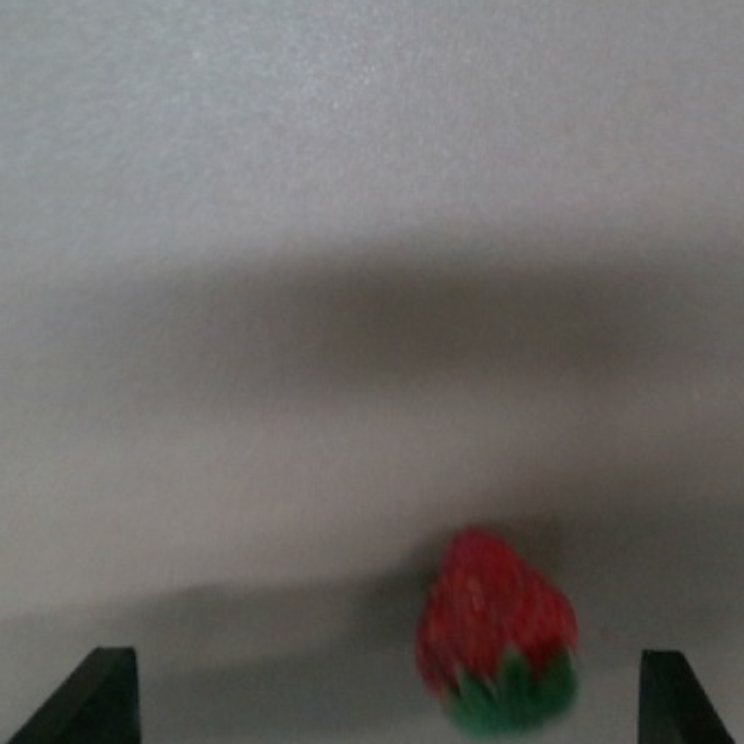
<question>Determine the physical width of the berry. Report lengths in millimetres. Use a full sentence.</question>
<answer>The berry is roughly 32 millimeters across.</answer>
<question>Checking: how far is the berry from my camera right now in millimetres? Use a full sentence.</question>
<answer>From the lens, the berry is about 161 millimeters away.</answer>
